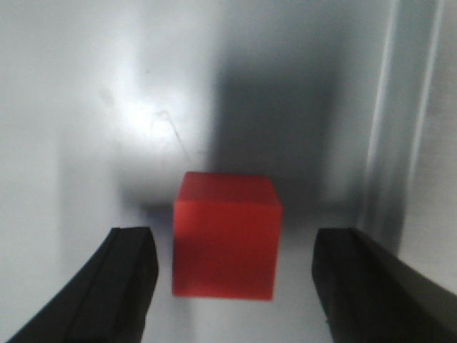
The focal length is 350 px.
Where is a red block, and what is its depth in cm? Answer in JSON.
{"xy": [227, 214], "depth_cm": 11.5}
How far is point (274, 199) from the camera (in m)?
0.121
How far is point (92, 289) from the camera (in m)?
0.084
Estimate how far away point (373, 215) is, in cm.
15.6
